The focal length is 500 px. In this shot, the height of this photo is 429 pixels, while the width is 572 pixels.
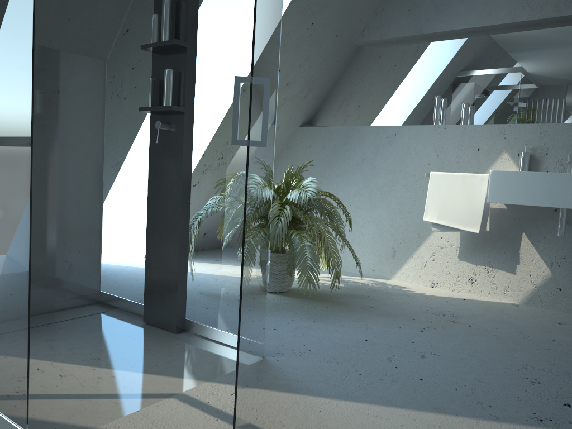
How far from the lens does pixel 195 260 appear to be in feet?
7.81

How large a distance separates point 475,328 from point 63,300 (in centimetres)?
227

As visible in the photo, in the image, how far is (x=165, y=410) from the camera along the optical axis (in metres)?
1.63

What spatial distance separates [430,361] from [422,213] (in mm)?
1764

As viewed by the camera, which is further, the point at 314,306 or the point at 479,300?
the point at 479,300

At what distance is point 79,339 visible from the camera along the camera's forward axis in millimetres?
2250

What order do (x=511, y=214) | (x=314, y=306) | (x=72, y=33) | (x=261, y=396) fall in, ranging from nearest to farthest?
(x=261, y=396), (x=72, y=33), (x=314, y=306), (x=511, y=214)

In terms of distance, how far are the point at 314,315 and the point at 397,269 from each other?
133 centimetres

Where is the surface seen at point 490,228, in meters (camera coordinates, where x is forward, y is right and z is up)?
(3.50, 1.45, -0.10)

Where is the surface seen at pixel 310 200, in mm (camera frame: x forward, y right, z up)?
(3408, 167, 98)

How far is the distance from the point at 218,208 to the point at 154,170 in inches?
16.7

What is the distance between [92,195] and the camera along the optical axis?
277 centimetres

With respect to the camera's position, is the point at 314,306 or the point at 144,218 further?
the point at 314,306

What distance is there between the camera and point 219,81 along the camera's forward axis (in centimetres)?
225

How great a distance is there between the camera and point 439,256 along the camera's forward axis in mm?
3724

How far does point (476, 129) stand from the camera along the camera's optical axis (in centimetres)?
354

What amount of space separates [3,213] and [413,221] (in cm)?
303

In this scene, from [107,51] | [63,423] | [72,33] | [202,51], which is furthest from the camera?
[107,51]

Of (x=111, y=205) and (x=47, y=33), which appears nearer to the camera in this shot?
(x=47, y=33)

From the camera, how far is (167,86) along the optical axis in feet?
7.55

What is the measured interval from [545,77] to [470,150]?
2.22 feet

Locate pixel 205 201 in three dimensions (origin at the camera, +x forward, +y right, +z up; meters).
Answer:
(2.33, -0.38, 0.06)

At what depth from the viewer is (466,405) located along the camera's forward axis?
178 centimetres
